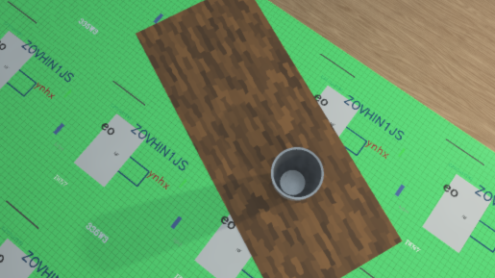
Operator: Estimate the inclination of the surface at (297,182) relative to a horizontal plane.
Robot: 0°
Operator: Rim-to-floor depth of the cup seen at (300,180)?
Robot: 13 cm
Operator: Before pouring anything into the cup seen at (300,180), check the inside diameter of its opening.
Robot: 8 cm
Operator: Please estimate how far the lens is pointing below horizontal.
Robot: 76°
